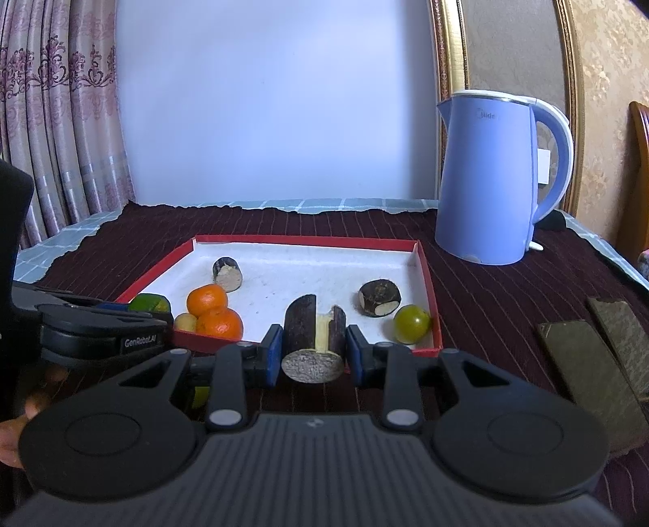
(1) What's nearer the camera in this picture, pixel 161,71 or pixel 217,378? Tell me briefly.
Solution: In the depth comparison of pixel 161,71 and pixel 217,378, the closer one is pixel 217,378.
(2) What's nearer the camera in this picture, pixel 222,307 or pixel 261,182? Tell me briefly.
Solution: In the depth comparison of pixel 222,307 and pixel 261,182, the closer one is pixel 222,307.
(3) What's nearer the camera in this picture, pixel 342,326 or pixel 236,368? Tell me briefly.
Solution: In the depth comparison of pixel 342,326 and pixel 236,368, the closer one is pixel 236,368.
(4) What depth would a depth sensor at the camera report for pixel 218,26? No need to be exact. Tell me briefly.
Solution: Pixel 218,26 appears at a camera distance of 0.75 m.
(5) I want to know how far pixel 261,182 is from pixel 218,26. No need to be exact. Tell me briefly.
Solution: The 3D distance between pixel 261,182 and pixel 218,26 comes to 0.58 m.
